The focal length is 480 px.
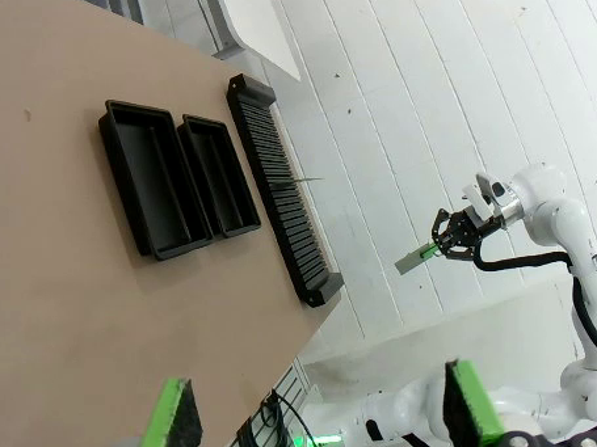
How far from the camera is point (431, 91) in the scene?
6.424ft

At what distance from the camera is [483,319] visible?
1.908 meters

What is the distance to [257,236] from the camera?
0.828 m

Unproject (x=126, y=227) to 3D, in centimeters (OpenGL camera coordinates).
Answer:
(-19.0, -0.4, -50.3)

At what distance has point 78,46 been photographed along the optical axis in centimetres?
50.7

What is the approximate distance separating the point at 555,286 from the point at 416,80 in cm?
107.7

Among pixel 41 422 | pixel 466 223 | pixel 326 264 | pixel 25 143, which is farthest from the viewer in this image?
pixel 326 264

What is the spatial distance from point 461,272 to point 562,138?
731mm

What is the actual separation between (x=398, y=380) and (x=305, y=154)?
112.5 centimetres

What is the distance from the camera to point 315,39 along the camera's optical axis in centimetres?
211.9

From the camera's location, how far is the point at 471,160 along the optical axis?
1917 millimetres

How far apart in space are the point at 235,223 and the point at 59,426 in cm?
47.0

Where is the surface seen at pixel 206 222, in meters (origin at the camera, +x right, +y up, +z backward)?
(-0.122, 0.002, -0.623)

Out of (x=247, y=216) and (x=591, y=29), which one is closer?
(x=247, y=216)

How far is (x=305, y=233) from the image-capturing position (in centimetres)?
100.6

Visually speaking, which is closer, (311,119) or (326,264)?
(326,264)

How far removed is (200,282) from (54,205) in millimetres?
242

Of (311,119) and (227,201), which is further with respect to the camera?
(311,119)

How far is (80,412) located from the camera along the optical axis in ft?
1.153

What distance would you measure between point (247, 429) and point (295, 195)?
498 mm

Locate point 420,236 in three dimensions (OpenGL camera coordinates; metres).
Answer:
(0.529, -0.056, -2.016)

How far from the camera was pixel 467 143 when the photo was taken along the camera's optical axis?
1918mm

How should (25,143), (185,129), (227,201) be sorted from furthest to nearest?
1. (227,201)
2. (185,129)
3. (25,143)
